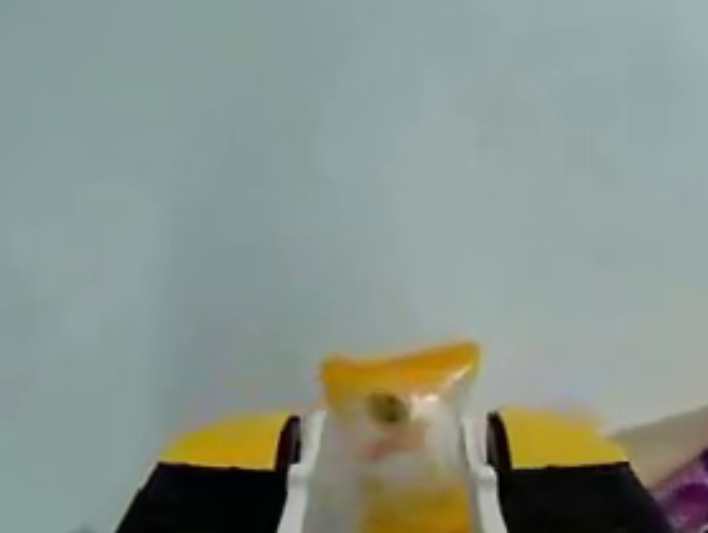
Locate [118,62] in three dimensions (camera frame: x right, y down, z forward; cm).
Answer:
(-11.9, -9.5, 23.5)

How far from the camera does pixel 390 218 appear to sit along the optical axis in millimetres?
208

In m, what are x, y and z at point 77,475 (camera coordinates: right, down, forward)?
(-0.104, 0.083, 0.175)

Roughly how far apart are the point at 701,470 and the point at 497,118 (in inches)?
6.65

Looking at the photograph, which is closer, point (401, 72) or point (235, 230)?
point (235, 230)

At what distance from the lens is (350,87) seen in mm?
228

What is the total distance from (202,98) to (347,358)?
0.131 m

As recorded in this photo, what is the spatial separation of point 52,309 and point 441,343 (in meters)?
0.154

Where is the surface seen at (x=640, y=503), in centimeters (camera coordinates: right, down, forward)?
(4.5, 4.1, 7.3)

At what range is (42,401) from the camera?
18.4 centimetres

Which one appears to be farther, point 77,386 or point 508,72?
point 508,72

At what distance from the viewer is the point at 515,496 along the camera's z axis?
0.271 ft

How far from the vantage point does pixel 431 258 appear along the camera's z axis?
0.202 m

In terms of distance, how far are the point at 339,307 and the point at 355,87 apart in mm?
98

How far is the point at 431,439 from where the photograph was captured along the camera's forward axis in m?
0.166

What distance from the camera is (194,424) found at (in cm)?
18.3

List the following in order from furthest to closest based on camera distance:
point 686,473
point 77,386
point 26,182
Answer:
1. point 26,182
2. point 77,386
3. point 686,473

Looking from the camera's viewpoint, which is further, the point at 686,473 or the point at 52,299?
the point at 52,299

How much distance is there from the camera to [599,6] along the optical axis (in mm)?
246

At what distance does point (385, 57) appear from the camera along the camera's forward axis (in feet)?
0.767

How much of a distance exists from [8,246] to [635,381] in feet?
0.865

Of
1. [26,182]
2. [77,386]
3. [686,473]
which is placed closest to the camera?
[686,473]

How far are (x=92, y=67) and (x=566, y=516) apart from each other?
0.266 m
